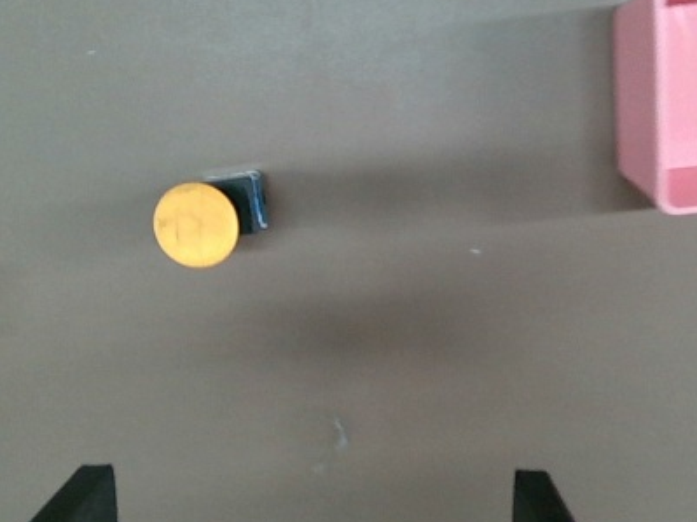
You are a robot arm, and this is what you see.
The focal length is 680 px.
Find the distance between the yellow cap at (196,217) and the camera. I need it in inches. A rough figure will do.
It's about 12 inches away.
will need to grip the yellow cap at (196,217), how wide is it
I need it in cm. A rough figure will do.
roughly 4 centimeters
